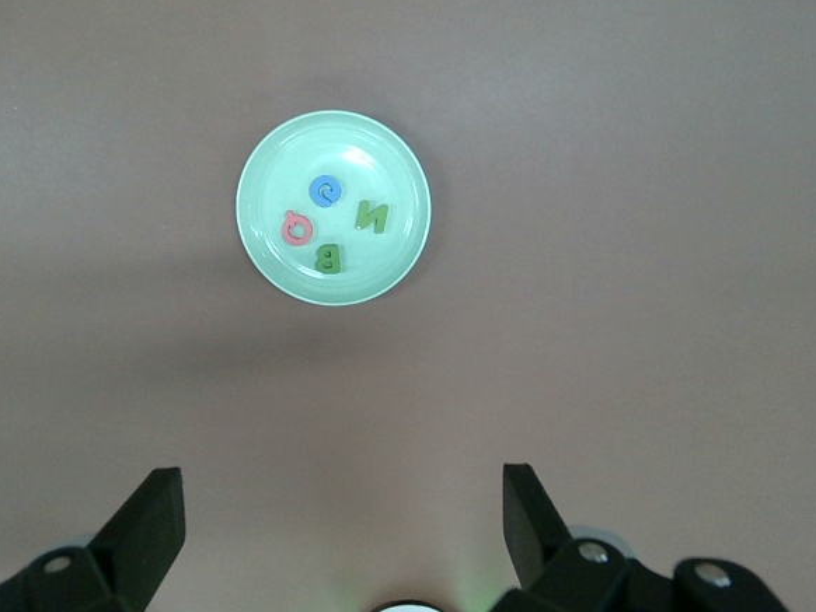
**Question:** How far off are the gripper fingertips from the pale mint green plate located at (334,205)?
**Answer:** 43.2 centimeters

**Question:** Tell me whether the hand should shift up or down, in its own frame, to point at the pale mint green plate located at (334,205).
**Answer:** up

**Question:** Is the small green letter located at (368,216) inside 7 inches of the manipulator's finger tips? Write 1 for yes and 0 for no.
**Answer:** 0

